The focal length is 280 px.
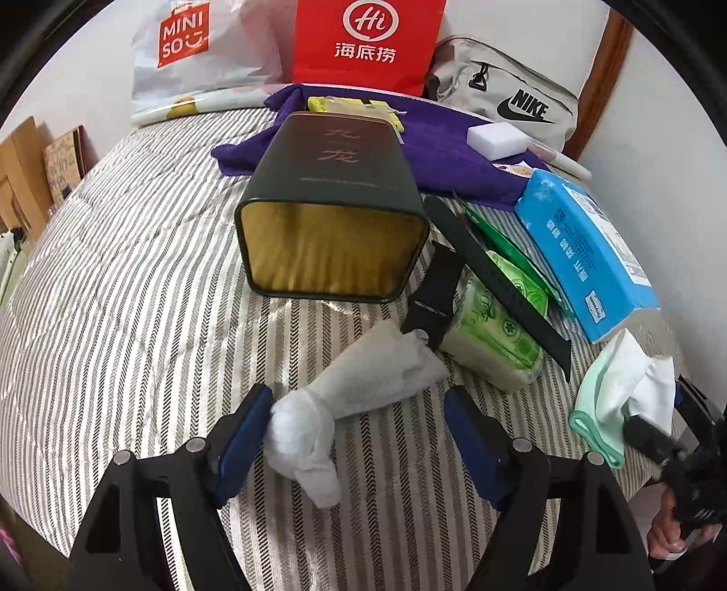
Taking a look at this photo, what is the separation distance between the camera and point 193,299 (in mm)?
136

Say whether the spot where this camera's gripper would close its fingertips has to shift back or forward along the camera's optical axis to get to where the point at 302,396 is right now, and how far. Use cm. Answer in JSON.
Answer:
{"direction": "back", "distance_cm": 2.6}

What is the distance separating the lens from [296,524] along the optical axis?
9.0 centimetres

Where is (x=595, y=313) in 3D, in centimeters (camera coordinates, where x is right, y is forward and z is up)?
(18.0, 15.6, 0.2)

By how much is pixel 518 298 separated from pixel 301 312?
116 millimetres

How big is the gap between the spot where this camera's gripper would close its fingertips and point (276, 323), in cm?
5.2

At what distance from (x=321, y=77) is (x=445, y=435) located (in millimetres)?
502

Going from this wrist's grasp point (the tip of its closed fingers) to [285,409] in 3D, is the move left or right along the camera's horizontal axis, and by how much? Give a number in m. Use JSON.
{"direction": "left", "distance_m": 0.028}

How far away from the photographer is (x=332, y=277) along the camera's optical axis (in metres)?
0.14

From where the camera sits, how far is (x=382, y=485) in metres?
0.10

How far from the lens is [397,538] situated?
9.2cm

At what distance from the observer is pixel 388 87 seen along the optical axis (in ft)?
1.15

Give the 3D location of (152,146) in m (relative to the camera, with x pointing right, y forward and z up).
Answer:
(-0.260, 0.230, 0.213)

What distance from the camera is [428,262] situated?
17.8cm

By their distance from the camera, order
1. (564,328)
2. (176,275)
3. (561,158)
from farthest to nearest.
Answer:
(561,158), (564,328), (176,275)

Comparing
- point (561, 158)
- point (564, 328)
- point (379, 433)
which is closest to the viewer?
point (379, 433)

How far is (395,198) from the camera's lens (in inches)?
4.10

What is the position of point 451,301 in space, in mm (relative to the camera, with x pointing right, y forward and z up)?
(55, 161, 9)

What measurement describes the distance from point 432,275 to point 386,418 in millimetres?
94

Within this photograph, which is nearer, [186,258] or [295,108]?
[186,258]

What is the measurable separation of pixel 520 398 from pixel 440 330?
0.210 feet

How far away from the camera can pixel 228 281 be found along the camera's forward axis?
0.478 ft

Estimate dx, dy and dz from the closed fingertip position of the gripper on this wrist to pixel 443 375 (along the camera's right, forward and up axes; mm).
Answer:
(42, 2, 5)

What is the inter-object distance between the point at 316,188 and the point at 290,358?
7.8 centimetres

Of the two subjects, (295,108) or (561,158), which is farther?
(561,158)

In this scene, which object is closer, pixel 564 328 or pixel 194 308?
pixel 194 308

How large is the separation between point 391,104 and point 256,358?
1.215ft
